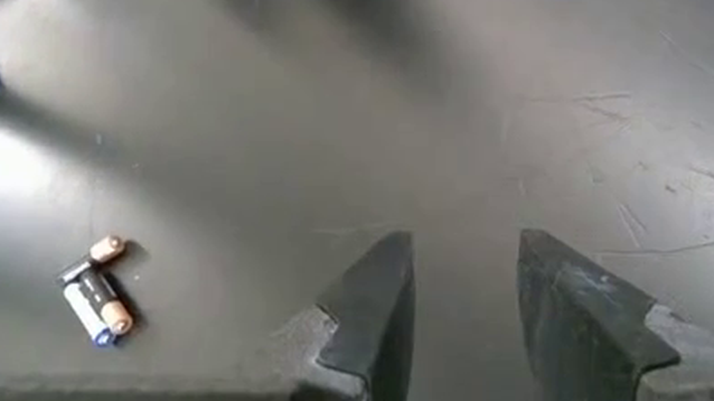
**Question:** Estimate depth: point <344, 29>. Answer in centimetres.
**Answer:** 29cm

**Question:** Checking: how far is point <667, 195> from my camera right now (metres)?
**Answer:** 0.19m

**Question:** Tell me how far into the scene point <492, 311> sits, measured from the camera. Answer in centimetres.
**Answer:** 21cm

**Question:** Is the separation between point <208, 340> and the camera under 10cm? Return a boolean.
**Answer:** False

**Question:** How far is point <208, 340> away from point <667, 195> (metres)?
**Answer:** 0.20m

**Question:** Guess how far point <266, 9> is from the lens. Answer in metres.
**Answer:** 0.33m

